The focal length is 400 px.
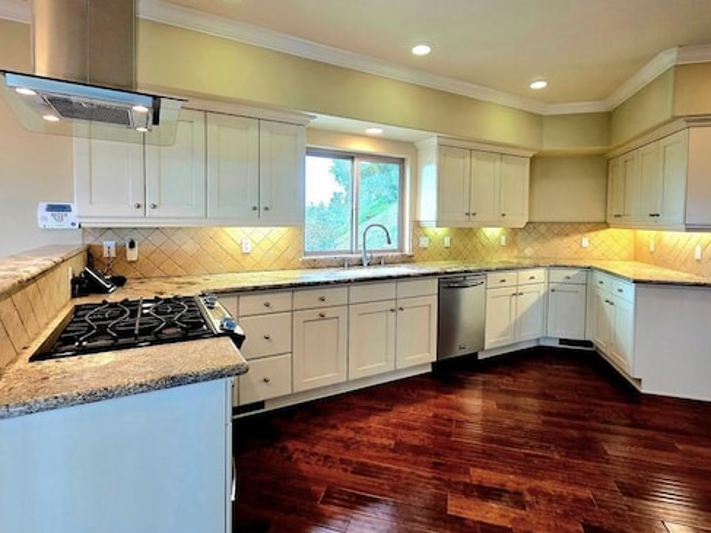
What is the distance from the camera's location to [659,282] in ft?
10.5

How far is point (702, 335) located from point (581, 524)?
7.33 feet

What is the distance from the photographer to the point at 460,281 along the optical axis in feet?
12.2

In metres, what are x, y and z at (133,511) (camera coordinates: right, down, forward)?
(-0.64, 0.70, 1.21)

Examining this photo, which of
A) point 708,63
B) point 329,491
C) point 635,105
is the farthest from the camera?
point 635,105

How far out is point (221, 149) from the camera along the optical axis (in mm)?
2784

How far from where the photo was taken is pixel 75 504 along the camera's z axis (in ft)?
3.75

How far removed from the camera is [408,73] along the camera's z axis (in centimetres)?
338

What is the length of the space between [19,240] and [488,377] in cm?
372

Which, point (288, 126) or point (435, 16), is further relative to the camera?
point (288, 126)

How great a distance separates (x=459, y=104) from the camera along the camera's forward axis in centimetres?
378

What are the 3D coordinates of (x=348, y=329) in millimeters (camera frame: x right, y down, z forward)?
(-58, 483, 3176)

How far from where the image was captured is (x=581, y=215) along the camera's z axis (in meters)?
4.63

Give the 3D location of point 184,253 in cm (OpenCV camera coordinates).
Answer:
(-130, -11, 301)

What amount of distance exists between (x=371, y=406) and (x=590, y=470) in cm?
144

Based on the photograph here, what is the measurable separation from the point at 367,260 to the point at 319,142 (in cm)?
121

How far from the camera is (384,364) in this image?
3.41 m

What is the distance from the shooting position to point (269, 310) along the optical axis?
9.19ft

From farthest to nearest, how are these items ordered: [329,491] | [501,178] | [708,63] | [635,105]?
[501,178] > [635,105] > [708,63] > [329,491]

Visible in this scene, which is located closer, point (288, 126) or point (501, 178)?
point (288, 126)

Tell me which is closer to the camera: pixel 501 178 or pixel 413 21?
pixel 413 21

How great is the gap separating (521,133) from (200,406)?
165 inches

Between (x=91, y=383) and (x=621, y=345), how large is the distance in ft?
13.0
